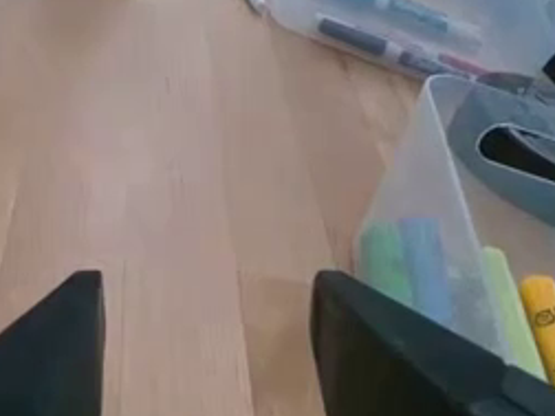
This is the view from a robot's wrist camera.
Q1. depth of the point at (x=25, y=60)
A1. ~36.0 centimeters

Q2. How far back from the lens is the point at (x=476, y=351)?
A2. ~8.3 centimeters

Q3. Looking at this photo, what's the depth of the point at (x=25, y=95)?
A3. ~33.6 centimeters

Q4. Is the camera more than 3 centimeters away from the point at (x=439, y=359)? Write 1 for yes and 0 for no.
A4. 1

